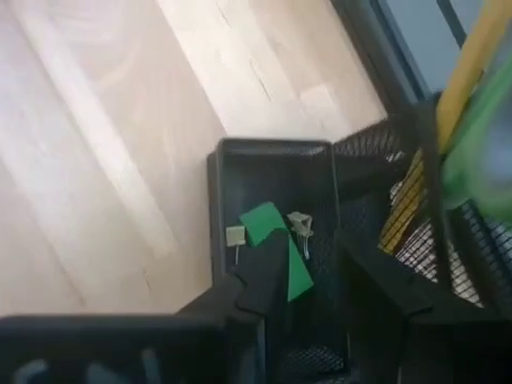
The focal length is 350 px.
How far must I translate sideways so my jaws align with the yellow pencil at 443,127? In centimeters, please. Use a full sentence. To be in line with the yellow pencil at 443,127, the fingertips should slide 3 centimeters right.
